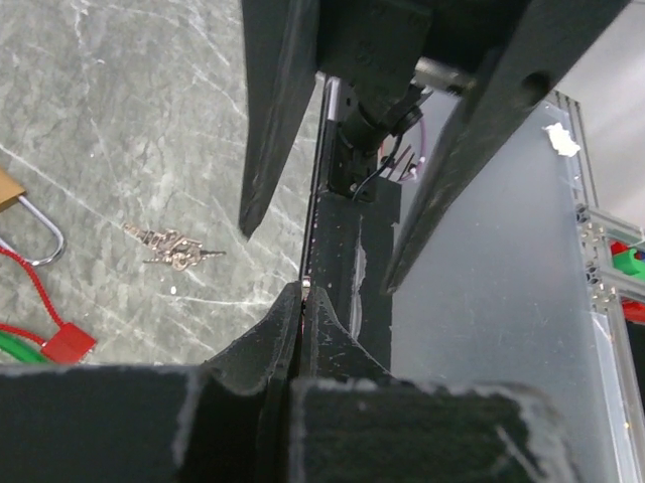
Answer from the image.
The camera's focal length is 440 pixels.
Prompt: i need the depth for the surface at column 33, row 54
Roughly is fine.
Response: 48cm.

Prompt: Which is nearer to us in this shot, the surface at column 558, row 40 or the surface at column 443, row 365?
Response: The surface at column 558, row 40.

Prompt: Which object has the greater depth, the surface at column 347, row 250 or the surface at column 171, row 311?
Response: The surface at column 347, row 250.

Prompt: Work out how far the surface at column 642, row 360 is from the camera's viewpoint. Roughly is fine.
Response: 80cm.

Prompt: Distance of the surface at column 27, row 48 from the lens? Roughly is fine.
Response: 48cm.

Prompt: Report the point-to-point distance between the surface at column 347, row 250 and the surface at column 642, row 360. Roughly is fine.
Response: 65cm.

Prompt: Could you work out the distance between the surface at column 27, row 48 and the surface at column 558, row 40? Roughly is fine.
Response: 57cm.

